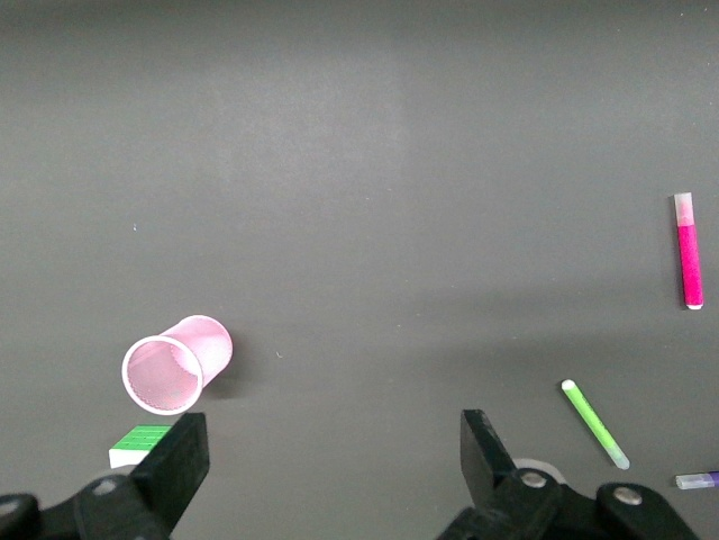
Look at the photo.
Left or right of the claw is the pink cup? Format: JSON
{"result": "left"}
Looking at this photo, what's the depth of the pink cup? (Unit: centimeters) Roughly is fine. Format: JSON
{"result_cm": 52}
